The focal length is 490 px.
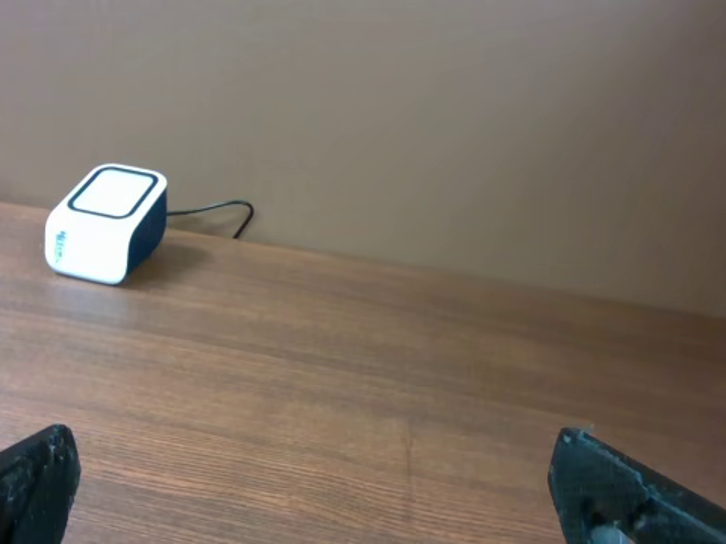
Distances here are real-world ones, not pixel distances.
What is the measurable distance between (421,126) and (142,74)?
1.084 feet

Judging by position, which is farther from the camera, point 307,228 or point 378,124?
point 307,228

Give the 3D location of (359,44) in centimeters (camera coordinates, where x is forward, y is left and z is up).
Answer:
(54.0, 0.5, 25.1)

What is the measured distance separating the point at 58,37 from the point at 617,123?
647 millimetres

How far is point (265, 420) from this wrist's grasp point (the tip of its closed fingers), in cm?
27.1

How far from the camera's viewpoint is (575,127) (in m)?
0.58

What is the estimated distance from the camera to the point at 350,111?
0.57 metres

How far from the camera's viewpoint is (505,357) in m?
0.49

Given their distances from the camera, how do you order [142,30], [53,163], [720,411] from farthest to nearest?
[53,163] > [142,30] > [720,411]

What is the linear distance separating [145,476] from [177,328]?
0.534 feet

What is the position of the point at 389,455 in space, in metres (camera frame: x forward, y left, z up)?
(0.344, -0.018, -0.127)

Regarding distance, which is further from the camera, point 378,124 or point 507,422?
point 378,124

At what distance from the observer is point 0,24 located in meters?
0.52

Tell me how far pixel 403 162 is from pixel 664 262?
36.0cm

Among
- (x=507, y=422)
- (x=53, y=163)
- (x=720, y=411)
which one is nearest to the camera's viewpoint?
(x=507, y=422)

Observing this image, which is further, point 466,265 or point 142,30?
point 466,265

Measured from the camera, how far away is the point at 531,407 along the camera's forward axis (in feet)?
1.41

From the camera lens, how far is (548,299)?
63.7 centimetres

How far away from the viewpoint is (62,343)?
14.73 inches

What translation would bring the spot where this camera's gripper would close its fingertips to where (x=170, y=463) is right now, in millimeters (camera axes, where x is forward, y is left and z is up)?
(202, 111, -86)

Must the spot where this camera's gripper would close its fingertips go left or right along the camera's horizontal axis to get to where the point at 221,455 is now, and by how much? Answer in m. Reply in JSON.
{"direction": "left", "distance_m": 0.082}

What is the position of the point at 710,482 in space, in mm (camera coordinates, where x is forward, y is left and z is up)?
(392, -258, -158)

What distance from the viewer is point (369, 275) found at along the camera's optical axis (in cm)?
60.2

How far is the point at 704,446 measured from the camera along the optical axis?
0.43m

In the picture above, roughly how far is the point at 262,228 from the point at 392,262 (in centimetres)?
17.6

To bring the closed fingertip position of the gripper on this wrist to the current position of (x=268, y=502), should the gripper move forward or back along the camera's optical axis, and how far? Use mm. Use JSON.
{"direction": "forward", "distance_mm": 193}

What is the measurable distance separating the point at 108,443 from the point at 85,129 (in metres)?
0.43
